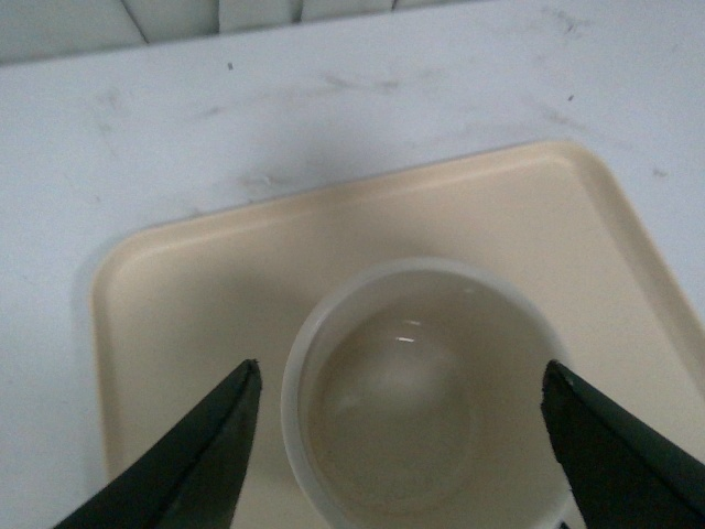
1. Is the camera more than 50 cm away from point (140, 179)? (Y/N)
N.
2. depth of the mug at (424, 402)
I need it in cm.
21.1 cm.
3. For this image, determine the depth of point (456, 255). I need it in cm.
24.7 cm.
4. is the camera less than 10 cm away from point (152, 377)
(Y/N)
N.
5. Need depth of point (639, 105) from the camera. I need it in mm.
305 mm.
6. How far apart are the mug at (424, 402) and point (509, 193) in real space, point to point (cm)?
13.8 cm.
